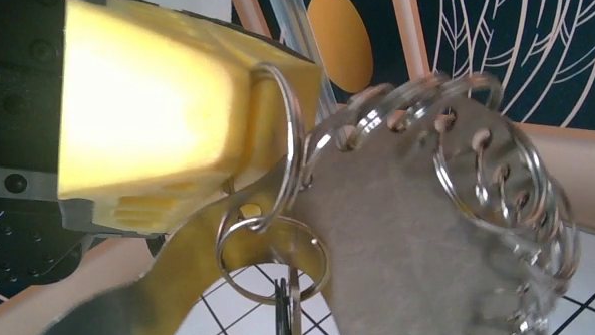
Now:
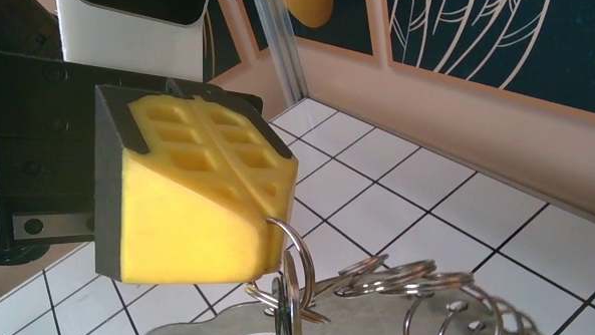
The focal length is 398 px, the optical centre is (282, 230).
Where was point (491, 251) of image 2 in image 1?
[579, 306]
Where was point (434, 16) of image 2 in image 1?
[479, 63]
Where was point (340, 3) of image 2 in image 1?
[380, 66]
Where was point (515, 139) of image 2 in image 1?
[587, 181]
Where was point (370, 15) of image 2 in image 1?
[411, 72]
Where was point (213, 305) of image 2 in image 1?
out of view
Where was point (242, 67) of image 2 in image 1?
hidden
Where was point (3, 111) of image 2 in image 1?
moved
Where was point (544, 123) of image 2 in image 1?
out of view
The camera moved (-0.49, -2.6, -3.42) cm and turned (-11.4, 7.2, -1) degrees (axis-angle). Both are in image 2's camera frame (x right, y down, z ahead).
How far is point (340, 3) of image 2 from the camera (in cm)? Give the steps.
Match in image 1: (380, 66)
Lens distortion: small
Corrected for the turn = (380, 66) rotated by (11.4, -7.2, 1) degrees = (340, -29)
Disparity in y = -29 - 3 = -32 px
Pixels from centre = -29 - 230 = -259 px
Depth = (focal length × move down - pixels from centre × move ahead) / disparity = (398 × (-2.6) - (-259) × (-3.42)) / (-32) = (-1034.8 - 885.78) / (-32) = -1920.58 / (-32) = 60.0 cm
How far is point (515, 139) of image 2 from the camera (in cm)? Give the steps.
Match in image 1: (587, 181)
Lens distortion: small
Corrected for the turn = (587, 181) rotated by (11.4, -7.2, 1) degrees = (526, 110)
Disparity in y = 110 - 139 = -29 px
Pixels from centre = 110 - 230 = -120 px
Depth = (focal length × move down - pixels from centre × move ahead) / disparity = (398 × (-2.6) - (-120) × (-3.42)) / (-29) = (-1034.8 - 410.4) / (-29) = -1445.2 / (-29) = 49.8 cm
